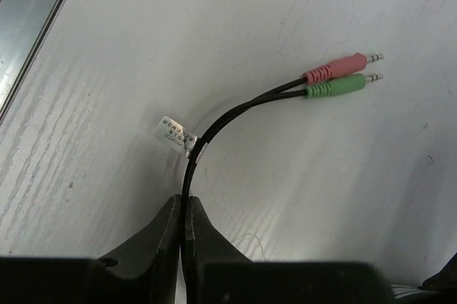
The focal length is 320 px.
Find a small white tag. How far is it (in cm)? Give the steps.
Location: (174, 134)
Opposite edges: (158, 124), (192, 147)
Size in the image = √((192 − 158)² + (147 − 124)²) = 41 px
True size ≈ 1.9 cm
Depth = focal length × true size ÷ size in the image = 320 × 1.9 ÷ 41 = 14.8 cm
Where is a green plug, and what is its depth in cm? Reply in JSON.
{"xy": [337, 88], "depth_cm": 15.9}
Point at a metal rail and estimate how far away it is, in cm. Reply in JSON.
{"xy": [17, 49], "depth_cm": 13.0}
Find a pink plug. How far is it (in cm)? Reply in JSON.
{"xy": [337, 67], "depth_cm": 15.8}
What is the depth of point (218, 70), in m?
0.149
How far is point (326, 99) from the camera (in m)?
0.162
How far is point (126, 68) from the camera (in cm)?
14.0
